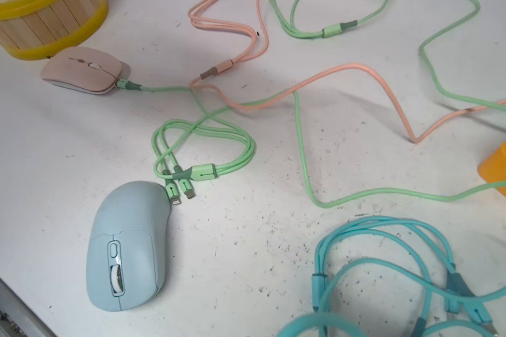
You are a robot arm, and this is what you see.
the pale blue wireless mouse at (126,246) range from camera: 20.7 cm
